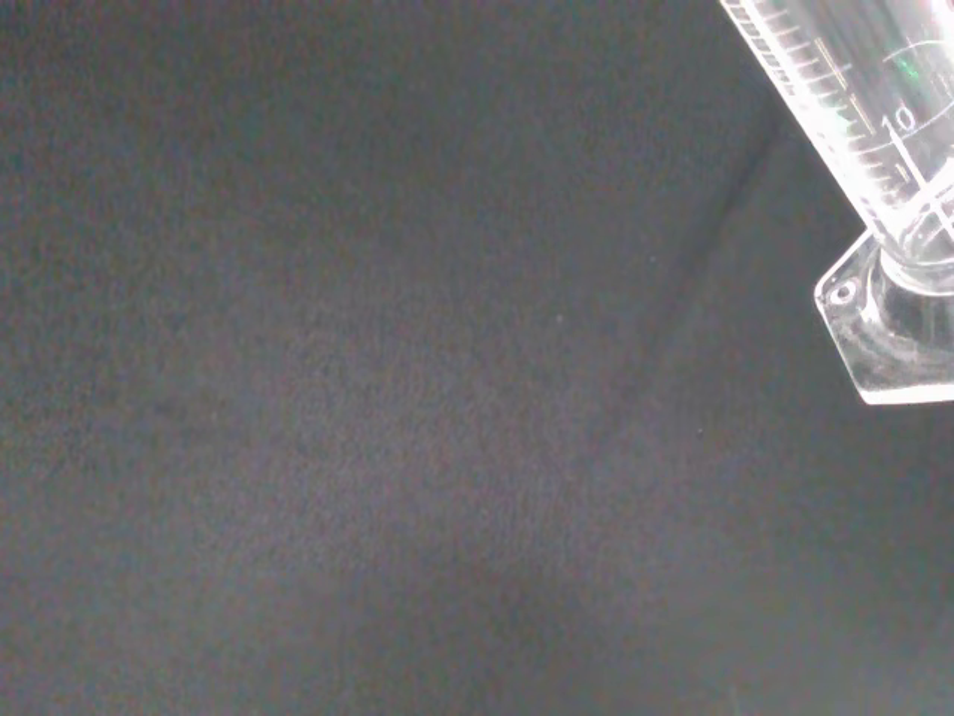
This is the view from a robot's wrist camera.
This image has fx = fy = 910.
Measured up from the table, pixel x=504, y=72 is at zero millimetres.
